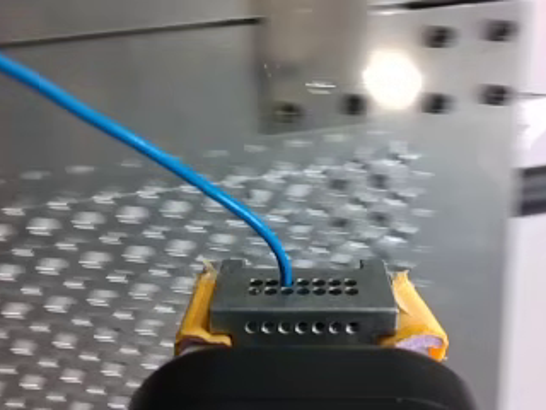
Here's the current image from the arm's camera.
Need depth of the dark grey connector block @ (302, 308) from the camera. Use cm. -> Approximately 10.8 cm
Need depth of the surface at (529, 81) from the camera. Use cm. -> Approximately 27.4 cm
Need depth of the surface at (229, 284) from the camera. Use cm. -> Approximately 11.8 cm
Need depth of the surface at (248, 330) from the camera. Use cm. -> Approximately 10.9 cm
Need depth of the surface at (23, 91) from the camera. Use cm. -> Approximately 23.1 cm
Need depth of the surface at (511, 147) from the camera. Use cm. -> Approximately 25.8 cm
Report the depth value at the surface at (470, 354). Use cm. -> Approximately 28.8 cm
